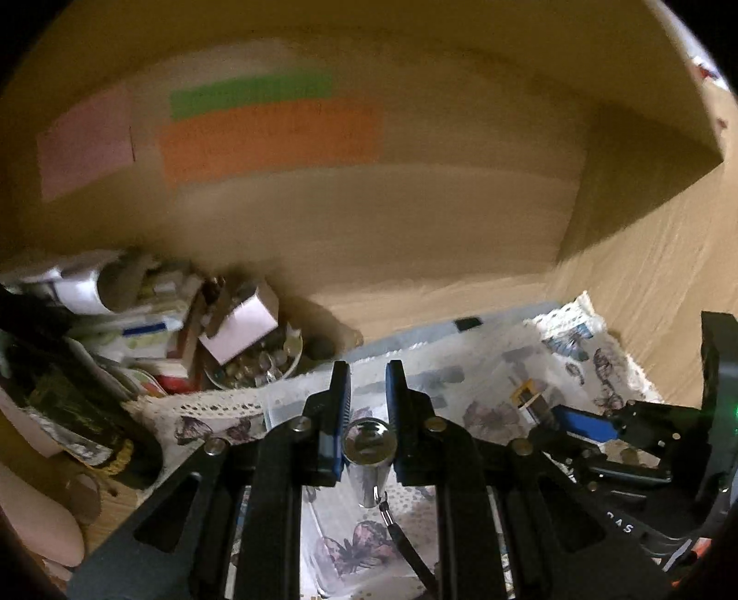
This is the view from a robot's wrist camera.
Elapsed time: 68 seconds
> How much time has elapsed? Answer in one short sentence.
68 seconds have elapsed.
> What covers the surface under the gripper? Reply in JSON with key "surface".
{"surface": "butterfly-patterned cloth with lace trim"}
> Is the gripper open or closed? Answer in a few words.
Partly closed, around a silver object
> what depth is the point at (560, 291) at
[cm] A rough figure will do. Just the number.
39
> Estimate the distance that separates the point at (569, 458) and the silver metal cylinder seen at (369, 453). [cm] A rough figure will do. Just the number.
14
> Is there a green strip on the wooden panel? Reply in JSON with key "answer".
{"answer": "yes"}
